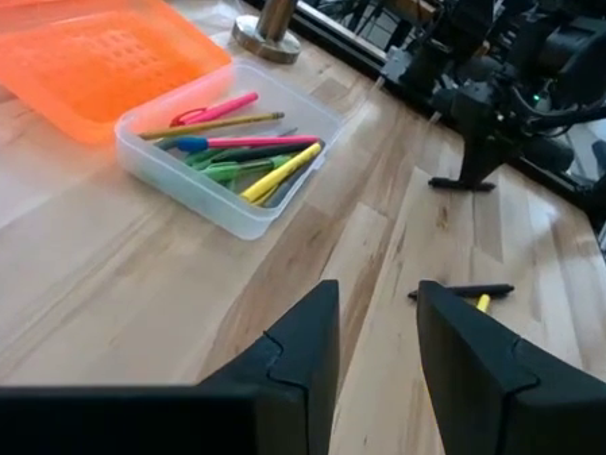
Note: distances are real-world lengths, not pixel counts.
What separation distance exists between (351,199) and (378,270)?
0.093 metres

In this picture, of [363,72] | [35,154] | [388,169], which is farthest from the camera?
[363,72]

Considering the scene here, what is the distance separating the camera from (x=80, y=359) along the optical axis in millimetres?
232

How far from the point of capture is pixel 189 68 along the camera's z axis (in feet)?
1.547

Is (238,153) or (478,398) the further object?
(238,153)

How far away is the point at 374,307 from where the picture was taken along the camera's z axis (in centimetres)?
34.1

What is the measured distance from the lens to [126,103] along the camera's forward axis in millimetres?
388

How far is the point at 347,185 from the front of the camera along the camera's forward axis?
45.1 cm

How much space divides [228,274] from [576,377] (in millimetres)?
266

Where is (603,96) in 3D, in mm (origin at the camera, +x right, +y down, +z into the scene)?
(310, -135, 419)

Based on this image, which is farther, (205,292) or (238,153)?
(238,153)

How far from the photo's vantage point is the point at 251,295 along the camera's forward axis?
0.303 metres

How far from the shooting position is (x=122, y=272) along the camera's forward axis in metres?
0.277

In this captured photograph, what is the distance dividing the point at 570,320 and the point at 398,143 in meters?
0.298

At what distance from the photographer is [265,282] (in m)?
0.316

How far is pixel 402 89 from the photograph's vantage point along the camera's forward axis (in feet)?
2.279

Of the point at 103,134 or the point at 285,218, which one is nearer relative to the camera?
the point at 103,134

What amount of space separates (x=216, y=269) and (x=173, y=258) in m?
0.029

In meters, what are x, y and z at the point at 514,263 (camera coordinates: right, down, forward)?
(0.243, 0.042, 0.479)

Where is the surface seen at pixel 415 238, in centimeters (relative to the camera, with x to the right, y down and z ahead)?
(11.4, 1.1, 43.4)

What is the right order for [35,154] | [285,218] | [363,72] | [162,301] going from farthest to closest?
1. [363,72]
2. [285,218]
3. [35,154]
4. [162,301]

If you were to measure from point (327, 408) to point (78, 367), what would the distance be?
0.620 feet

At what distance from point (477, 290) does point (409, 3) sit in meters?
1.447
